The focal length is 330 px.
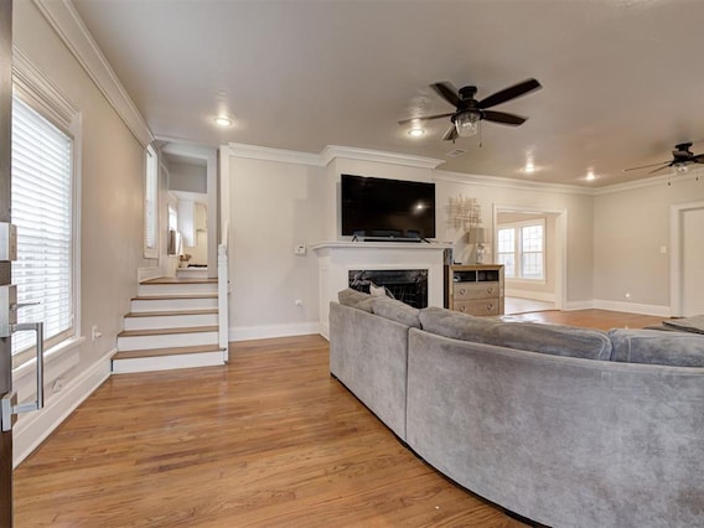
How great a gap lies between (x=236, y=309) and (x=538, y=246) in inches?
301

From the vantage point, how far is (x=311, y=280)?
4853mm

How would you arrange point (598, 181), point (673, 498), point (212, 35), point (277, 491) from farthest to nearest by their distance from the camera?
point (598, 181) > point (212, 35) > point (277, 491) > point (673, 498)

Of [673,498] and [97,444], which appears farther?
[97,444]

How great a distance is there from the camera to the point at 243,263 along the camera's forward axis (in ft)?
14.7

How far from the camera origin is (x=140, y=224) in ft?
13.3

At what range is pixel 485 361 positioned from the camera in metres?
1.42

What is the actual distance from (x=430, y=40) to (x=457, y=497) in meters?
2.77

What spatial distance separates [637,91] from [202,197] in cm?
725

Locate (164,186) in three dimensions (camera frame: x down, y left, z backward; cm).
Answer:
(-132, 320, -565)

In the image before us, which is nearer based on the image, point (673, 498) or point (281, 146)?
point (673, 498)

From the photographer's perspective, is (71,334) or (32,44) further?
(71,334)

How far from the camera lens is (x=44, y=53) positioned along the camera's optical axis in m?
2.01

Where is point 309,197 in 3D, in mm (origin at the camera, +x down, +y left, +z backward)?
(-967, 622, -4807)

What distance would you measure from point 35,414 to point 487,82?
3.99 meters

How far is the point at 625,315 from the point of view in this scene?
605 cm

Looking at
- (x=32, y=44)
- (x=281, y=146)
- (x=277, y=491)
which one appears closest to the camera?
(x=277, y=491)

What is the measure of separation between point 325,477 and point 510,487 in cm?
86

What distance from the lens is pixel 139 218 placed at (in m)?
3.97

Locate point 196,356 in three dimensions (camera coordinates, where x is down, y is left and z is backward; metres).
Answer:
(0.93, 1.57, -3.35)

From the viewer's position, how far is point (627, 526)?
3.78ft

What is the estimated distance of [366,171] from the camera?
4.63 meters

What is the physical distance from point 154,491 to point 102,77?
3.03m
